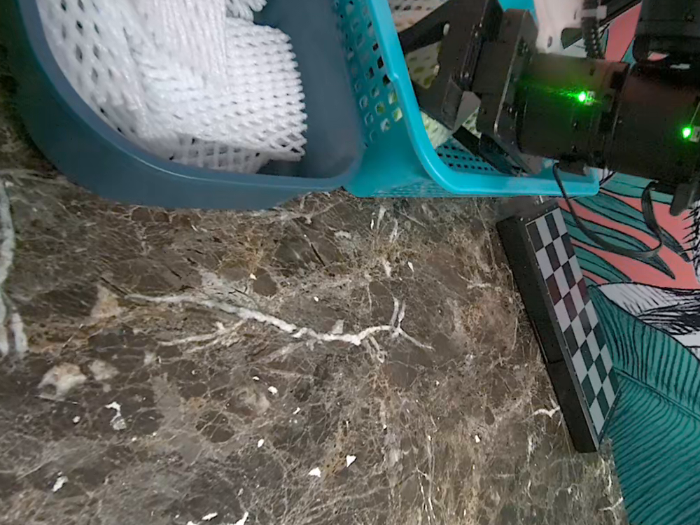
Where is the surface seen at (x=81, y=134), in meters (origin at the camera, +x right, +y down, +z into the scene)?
(-0.097, -0.044, 0.209)

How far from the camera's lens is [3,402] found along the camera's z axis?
21.3cm

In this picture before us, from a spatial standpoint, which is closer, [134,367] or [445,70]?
[134,367]

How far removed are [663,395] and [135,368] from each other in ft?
2.193

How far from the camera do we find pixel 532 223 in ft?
1.754

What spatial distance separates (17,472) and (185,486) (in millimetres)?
65

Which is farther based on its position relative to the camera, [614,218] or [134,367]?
[614,218]

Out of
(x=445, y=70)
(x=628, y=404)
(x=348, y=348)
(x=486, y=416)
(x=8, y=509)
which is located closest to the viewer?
(x=8, y=509)

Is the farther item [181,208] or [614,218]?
[614,218]

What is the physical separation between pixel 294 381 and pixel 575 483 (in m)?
0.399

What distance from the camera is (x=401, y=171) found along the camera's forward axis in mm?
318

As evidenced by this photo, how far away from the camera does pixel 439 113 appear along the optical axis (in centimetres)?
27.0

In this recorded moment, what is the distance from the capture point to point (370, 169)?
339 millimetres

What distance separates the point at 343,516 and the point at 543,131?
253mm

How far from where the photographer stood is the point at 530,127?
0.899ft

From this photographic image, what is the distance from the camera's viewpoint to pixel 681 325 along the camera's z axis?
58.5 centimetres

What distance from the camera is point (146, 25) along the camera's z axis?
0.774 ft

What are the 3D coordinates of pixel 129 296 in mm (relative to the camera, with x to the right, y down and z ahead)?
(-103, 17, 256)

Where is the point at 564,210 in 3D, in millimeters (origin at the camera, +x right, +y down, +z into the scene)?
(348, -81, 723)

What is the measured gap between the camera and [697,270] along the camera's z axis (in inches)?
22.59

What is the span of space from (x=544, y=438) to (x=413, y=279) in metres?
0.243

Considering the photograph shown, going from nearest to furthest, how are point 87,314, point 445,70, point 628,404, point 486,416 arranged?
point 87,314, point 445,70, point 486,416, point 628,404

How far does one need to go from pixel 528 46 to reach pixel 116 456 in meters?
0.289
